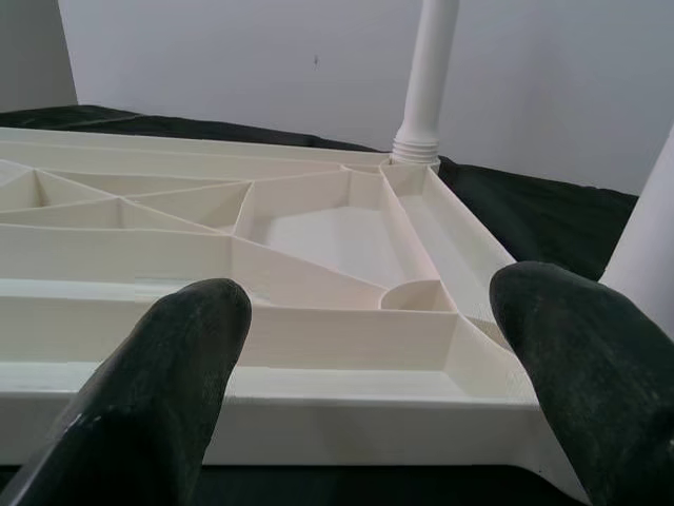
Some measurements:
What's the camera's distance to the spot at 421,408?
144 millimetres
quick q: the spot at 579,280 farther from cam than the spot at 376,166?
Nope
Depth reading at the spot at 429,100?
437 millimetres
How much distance separates the camera from the spot at 310,38?
533 millimetres
Let me know whether the spot at 442,213 is farther from the camera than 270 millimetres.
Yep
